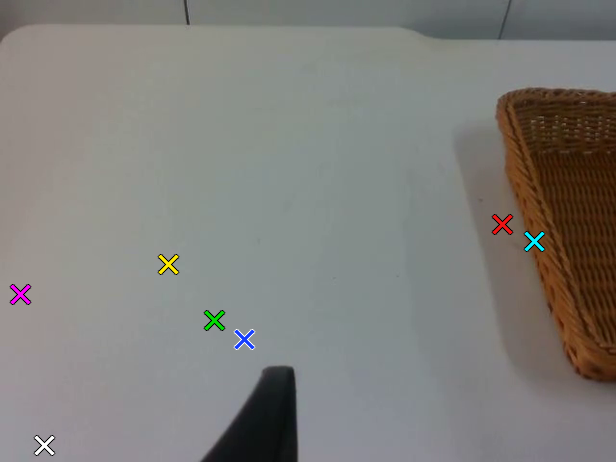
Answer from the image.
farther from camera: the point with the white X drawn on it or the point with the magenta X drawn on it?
The point with the magenta X drawn on it
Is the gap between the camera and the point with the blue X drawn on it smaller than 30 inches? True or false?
True
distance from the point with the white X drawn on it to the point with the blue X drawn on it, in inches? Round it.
6 inches
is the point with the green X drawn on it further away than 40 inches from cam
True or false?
False
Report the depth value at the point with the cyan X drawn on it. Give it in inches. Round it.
19 inches
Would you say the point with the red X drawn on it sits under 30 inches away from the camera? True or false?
True
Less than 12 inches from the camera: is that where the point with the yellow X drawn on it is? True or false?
False
